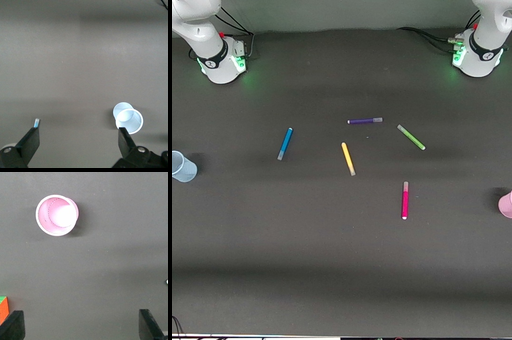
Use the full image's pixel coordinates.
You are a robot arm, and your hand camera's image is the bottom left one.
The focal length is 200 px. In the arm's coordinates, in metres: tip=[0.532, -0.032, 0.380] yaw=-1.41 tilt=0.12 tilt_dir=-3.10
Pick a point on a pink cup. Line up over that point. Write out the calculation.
Pink cup: pixel (56, 214)
Going straight down, the gripper lands at: (92, 241)
Error right in the picture: about -0.094 m
Error up in the picture: about 0.076 m
Picture right, in the arm's axes = (cos(yaw), sin(yaw)) = (cos(-1.41), sin(-1.41)) = (0.160, -0.987)
Picture up, in the arm's axes = (-sin(yaw), cos(yaw)) = (0.987, 0.160)
Move = error right * picture right + error up * picture up = -0.094 * (0.160, -0.987) + 0.076 * (0.987, 0.160) = (0.060, 0.105) m
New position = tip + move = (0.532, -0.032) + (0.060, 0.105) = (0.592, 0.073) m
Distance to move = sqrt(0.060^2 + 0.105^2) = 0.121 m
Lined up before moving (within 0.02 m)? 0.121 >= 0.02, so no
